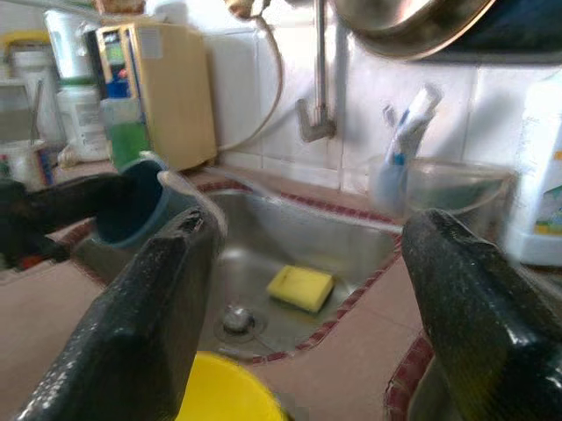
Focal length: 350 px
open gripper how much for the sponge (millimeters)? Number only. 70
In this picture, how far from the camera is the sponge (millimeters)? Number only. 589
How long is the sponge at its longest point (millimeters)? Number only. 102
